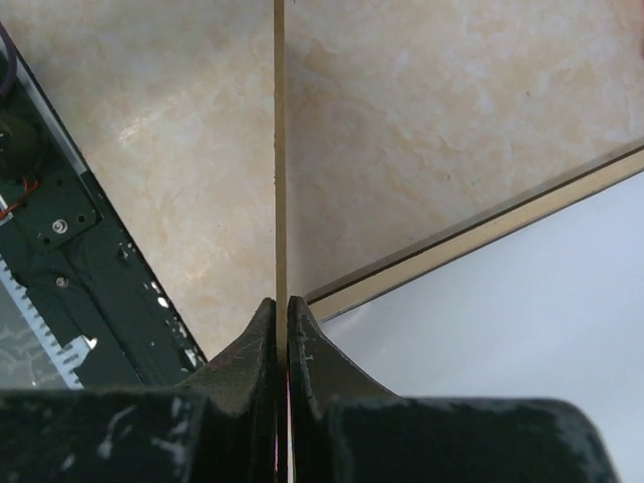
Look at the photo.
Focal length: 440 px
If I'm looking through this camera, how far away is the point at column 607, row 165 in centimeters?
42.3 centimeters
So is the point at column 255, row 294 further from the camera than 30 centimeters, would you say? (Y/N)
Y
Would you say the point at column 580, row 171 lies more than 80 centimeters from where the camera is? (Y/N)
N
How far does the point at column 144, row 278 sit from the point at column 158, row 25 in centimeters?
24.2 centimeters
I'd like to know the distance between the point at column 20, row 181 and the point at column 607, row 165. Report lengths in centimeters.
55.3 centimeters
Depth estimate for the point at column 20, row 181, please. Report lengths in centimeters.
39.0 centimeters
For this image, determine the depth of the point at column 158, row 25. Report lengths in centimeters.
40.5 centimeters
